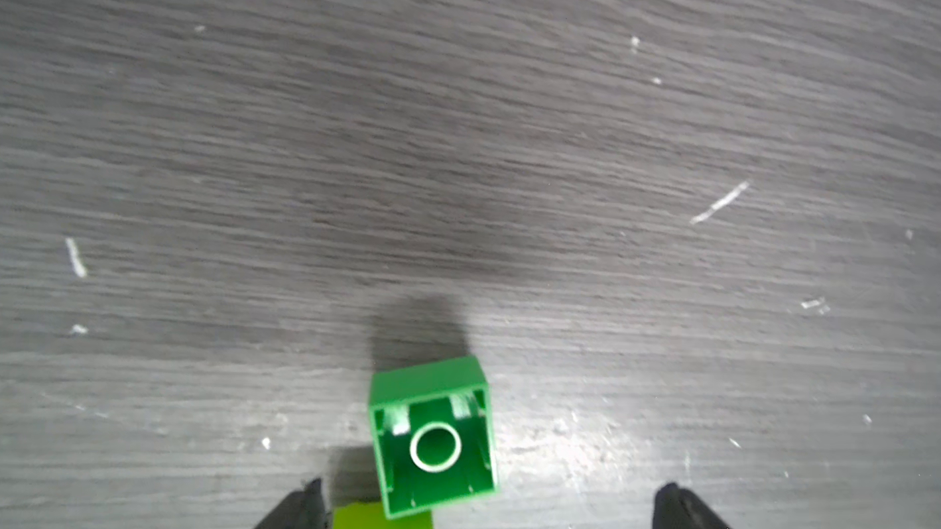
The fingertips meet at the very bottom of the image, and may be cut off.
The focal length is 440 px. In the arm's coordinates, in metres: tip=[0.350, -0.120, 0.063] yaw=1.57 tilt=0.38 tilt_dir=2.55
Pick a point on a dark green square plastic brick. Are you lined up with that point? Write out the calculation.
Dark green square plastic brick: pixel (432, 435)
Spot straight below the gripper: (458, 444)
Error right in the image: about -0.006 m
Error up in the image: about 0.001 m
Image right, in the arm's axes = (cos(yaw), sin(yaw)) = (cos(1.57), sin(1.57)) = (0.001, 1.000)
Image up, in the arm's axes = (-sin(yaw), cos(yaw)) = (-1.000, 0.001)
Move = error right * image right + error up * image up = -0.006 * (0.001, 1.000) + 0.001 * (-1.000, 0.001) = (-0.001, -0.006) m
Goal = tip + move = (0.350, -0.120) + (-0.001, -0.006) = (0.349, -0.126) m
Length of the move = sqrt((-0.001)^2 + (-0.006)^2) = 0.006 m
Lined up (within 0.02 m)? 0.006 < 0.02, so yes
